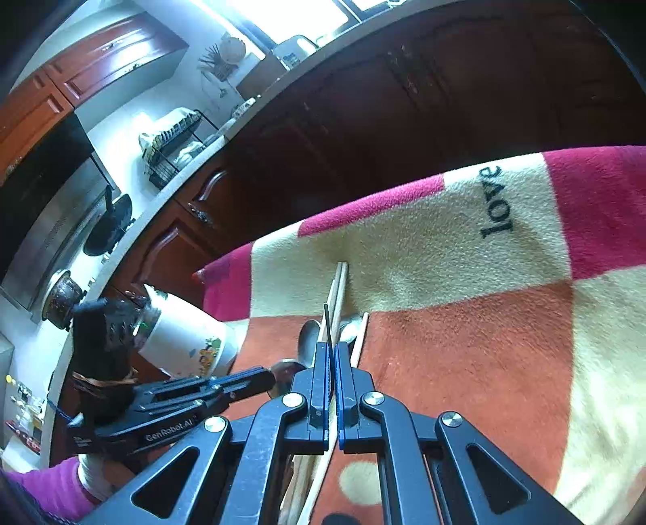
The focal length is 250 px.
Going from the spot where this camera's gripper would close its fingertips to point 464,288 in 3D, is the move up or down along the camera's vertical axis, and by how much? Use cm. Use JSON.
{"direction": "up", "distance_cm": 3.5}

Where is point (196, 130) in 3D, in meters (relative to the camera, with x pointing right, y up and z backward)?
(-0.860, 1.049, -1.265)

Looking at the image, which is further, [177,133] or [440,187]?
[177,133]

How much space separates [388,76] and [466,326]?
763 millimetres

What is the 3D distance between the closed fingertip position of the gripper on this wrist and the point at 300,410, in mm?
54

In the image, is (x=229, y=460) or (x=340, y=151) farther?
(x=340, y=151)

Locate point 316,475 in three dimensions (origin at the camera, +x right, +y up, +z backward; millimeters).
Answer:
(-6, -137, -144)

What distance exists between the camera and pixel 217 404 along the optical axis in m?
0.143

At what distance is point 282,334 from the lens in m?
0.264

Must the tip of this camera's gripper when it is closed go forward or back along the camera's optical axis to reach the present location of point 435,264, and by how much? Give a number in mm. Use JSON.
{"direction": "forward", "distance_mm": 40}

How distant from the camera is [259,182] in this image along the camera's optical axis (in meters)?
1.078

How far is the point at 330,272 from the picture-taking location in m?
0.241

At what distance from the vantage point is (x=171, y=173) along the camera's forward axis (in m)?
1.119

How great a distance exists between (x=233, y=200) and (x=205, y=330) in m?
0.858

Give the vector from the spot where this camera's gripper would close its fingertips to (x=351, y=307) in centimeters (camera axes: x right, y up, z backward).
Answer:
(2.3, 1.8, -9.3)

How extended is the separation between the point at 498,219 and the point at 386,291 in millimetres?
104

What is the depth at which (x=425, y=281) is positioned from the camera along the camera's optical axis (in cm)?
17.4

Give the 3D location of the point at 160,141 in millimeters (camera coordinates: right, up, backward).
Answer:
(-893, 790, -965)

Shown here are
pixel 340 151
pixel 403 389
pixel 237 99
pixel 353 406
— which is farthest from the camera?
pixel 237 99

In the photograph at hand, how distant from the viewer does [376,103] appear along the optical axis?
2.058 ft

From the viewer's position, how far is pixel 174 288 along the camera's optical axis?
2.589 feet

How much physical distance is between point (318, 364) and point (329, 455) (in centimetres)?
10.0

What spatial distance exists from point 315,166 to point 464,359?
97.7 cm

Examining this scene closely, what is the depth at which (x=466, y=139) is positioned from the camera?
0.602 metres

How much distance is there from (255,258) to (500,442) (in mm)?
323

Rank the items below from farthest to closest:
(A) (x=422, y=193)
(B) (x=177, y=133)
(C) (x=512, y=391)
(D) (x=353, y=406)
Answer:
(B) (x=177, y=133), (A) (x=422, y=193), (C) (x=512, y=391), (D) (x=353, y=406)
